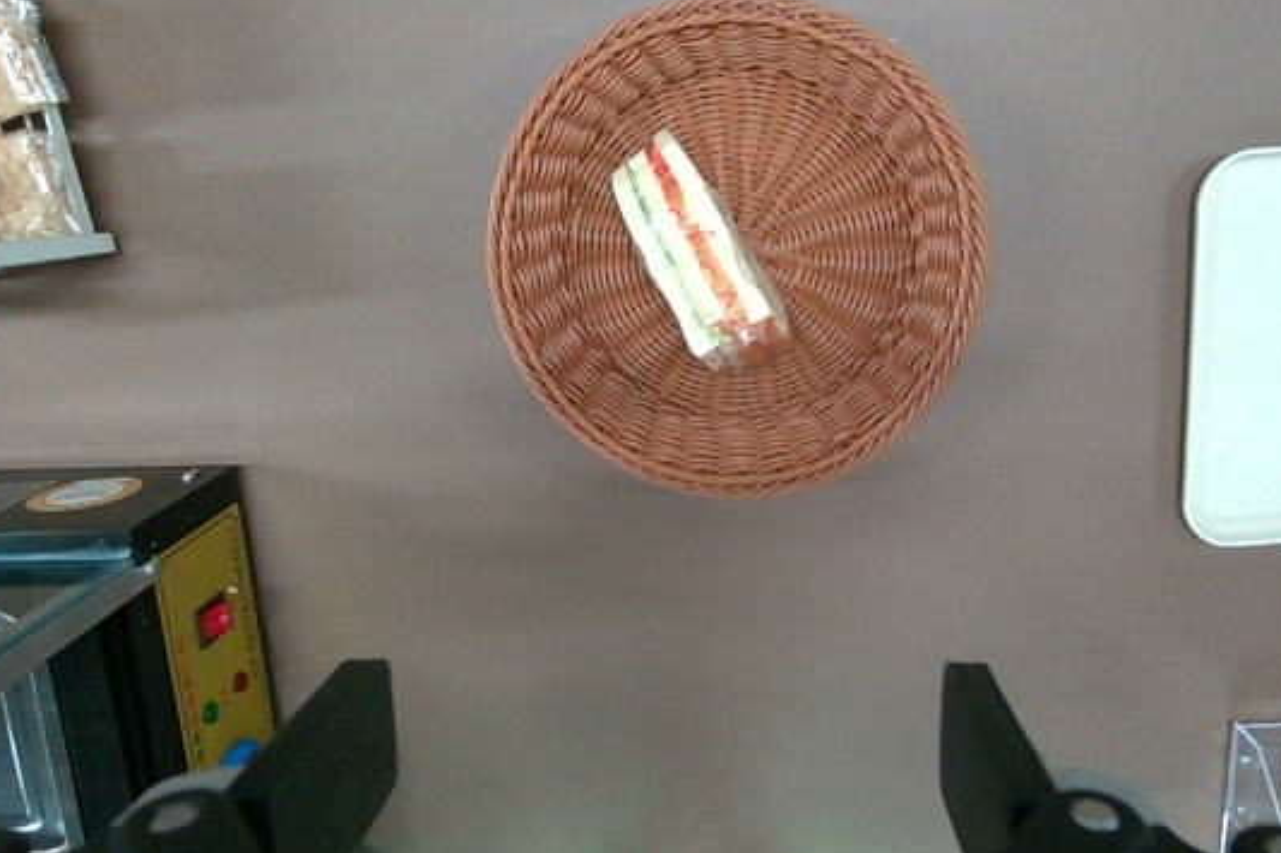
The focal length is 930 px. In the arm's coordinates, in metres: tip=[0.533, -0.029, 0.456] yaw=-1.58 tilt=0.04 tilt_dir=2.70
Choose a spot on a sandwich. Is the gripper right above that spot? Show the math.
Sandwich: at (698, 248)
Spot straight below the gripper: (726, 354)
Error right in the image ≈ -0.015 m
Error up in the image ≈ 0.053 m
Image right, in the arm's axes = (cos(yaw), sin(yaw)) = (cos(-1.58), sin(-1.58)) = (-0.009, -1.000)
Image up, in the arm's axes = (-sin(yaw), cos(yaw)) = (1.000, -0.009)
Move = error right * image right + error up * image up = -0.015 * (-0.009, -1.000) + 0.053 * (1.000, -0.009) = (0.053, 0.015) m
Target = tip + move = (0.533, -0.029) + (0.053, 0.015) = (0.586, -0.014) m
Length of the move = sqrt(0.053^2 + 0.015^2) = 0.055 m
Lined up (within 0.02 m)? 0.055 >= 0.02, so no
